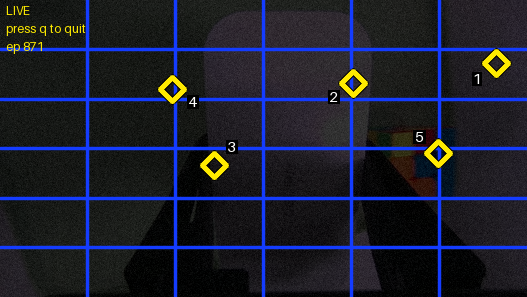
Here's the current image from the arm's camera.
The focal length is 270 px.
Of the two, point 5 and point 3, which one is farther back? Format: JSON {"answer": "point 5"}
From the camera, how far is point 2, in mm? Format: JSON {"answer_mm": 107}
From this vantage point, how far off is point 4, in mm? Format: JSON {"answer_mm": 212}
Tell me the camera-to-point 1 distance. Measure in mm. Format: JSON {"answer_mm": 266}
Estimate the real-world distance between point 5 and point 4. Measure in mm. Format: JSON {"answer_mm": 212}
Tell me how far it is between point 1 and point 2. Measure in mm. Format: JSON {"answer_mm": 263}
